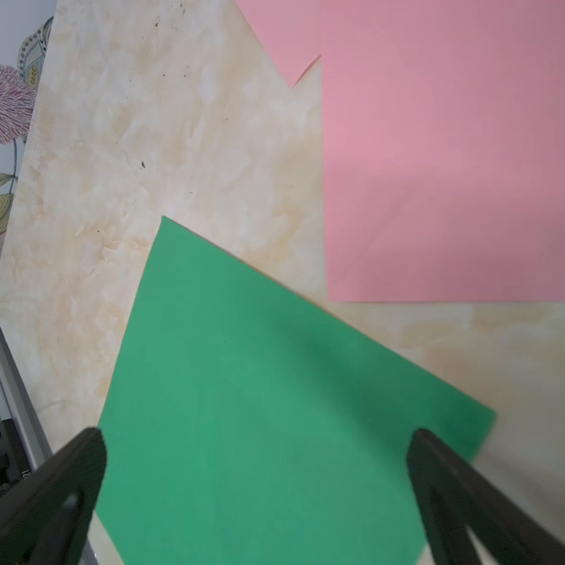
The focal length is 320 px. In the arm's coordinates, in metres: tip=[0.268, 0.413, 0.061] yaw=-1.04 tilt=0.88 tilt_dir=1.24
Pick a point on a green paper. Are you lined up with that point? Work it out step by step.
Green paper: pixel (262, 416)
Spot straight below the gripper: (316, 423)
Offset right in the picture ≈ -0.027 m
Offset up in the picture ≈ -0.002 m
Picture right, in the arm's axes = (cos(yaw), sin(yaw)) = (cos(-1.04), sin(-1.04)) = (0.506, -0.862)
Picture up, in the arm's axes = (-sin(yaw), cos(yaw)) = (0.862, 0.506)
Move = offset right × picture right + offset up × picture up = -0.027 × (0.506, -0.862) + (-0.002) × (0.862, 0.506) = (-0.015, 0.022) m
Goal = tip + move = (0.268, 0.413) + (-0.015, 0.022) = (0.253, 0.435) m
Length of the move = √((-0.015)² + 0.022²) = 0.027 m
Lined up (within 0.02 m)? 0.027 ≥ 0.02, so no
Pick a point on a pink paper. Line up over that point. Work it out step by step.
Pink paper: pixel (283, 22)
Spot straight below the gripper: (316, 423)
Offset right in the picture ≈ -0.010 m
Offset up in the picture ≈ 0.172 m
Picture right, in the arm's axes = (cos(yaw), sin(yaw)) = (cos(-1.04), sin(-1.04)) = (0.506, -0.862)
Picture up, in the arm's axes = (-sin(yaw), cos(yaw)) = (0.862, 0.506)
Move = offset right × picture right + offset up × picture up = -0.010 × (0.506, -0.862) + 0.172 × (0.862, 0.506) = (0.143, 0.096) m
Goal = tip + move = (0.268, 0.413) + (0.143, 0.096) = (0.411, 0.509) m
Length of the move = √(0.143² + 0.096²) = 0.172 m
Lined up before moving (within 0.02 m)? 0.172 ≥ 0.02, so no
